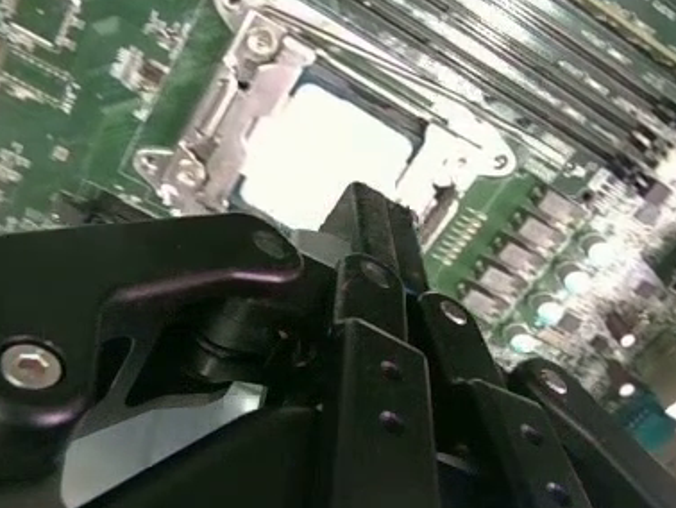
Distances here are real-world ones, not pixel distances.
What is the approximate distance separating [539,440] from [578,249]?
16.0 cm

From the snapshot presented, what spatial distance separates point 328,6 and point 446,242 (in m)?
0.086

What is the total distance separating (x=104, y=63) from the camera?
208 millimetres

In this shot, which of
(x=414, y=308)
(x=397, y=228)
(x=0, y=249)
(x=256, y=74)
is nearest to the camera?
(x=0, y=249)

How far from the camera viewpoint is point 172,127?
8.57 inches

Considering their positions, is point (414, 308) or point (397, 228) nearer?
point (414, 308)

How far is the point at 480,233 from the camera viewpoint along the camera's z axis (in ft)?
0.779

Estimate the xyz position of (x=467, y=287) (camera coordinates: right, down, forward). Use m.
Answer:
(0.044, 0.011, 0.244)

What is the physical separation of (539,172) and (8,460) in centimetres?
19.4

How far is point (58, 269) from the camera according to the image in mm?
83

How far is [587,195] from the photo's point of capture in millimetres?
232

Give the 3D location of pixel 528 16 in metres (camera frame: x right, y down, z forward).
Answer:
(0.054, -0.068, 0.204)

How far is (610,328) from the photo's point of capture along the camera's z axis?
25.3 centimetres

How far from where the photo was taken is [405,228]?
0.153 meters

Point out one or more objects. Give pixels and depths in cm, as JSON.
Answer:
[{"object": "cpu", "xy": [324, 140], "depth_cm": 21.2}]

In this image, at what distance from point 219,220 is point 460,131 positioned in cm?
12.6

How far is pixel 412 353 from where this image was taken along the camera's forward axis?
99mm

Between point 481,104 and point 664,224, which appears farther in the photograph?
point 664,224
